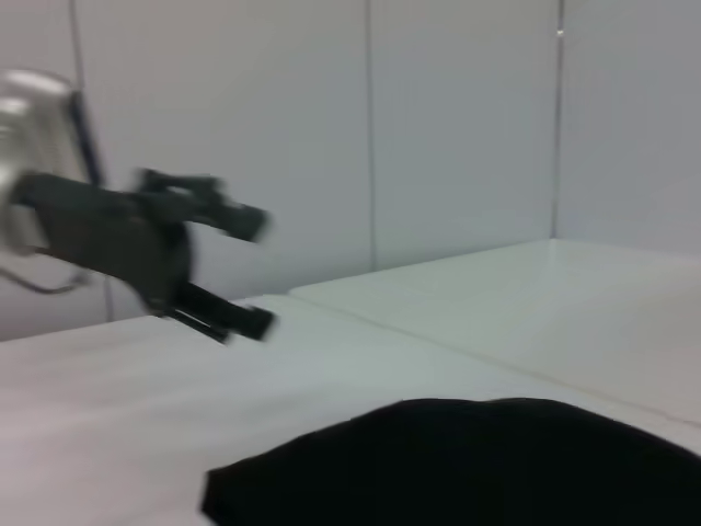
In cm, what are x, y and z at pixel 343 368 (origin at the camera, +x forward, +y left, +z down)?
(57.8, 1.2, 9.1)

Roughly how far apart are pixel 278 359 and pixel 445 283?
1.154 feet

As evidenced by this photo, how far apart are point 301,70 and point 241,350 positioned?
0.427m

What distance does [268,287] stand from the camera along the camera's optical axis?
918 mm

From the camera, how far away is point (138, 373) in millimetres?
583

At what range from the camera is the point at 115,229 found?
0.388 meters

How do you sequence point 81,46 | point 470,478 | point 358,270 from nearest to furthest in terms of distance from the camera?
point 470,478, point 81,46, point 358,270

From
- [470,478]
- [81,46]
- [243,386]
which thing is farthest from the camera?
[81,46]

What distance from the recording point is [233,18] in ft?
2.719

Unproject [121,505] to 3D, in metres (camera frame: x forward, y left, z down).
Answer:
(0.373, 0.131, 0.134)

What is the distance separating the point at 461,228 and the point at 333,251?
246 millimetres

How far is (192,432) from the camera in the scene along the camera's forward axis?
1.519 feet

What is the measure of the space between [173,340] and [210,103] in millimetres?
319

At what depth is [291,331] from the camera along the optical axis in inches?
27.19

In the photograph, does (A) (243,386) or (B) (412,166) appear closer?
(A) (243,386)

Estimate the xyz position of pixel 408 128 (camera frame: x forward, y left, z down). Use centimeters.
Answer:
(100.0, -7.7, -20.4)

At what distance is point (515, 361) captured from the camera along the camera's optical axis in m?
0.583

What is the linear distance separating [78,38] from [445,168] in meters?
0.554

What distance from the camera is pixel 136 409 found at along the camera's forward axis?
507mm

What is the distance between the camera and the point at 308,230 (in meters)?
0.938

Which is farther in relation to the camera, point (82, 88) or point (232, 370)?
point (82, 88)

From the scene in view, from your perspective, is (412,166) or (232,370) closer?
(232,370)

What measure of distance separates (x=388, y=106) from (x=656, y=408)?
0.620m
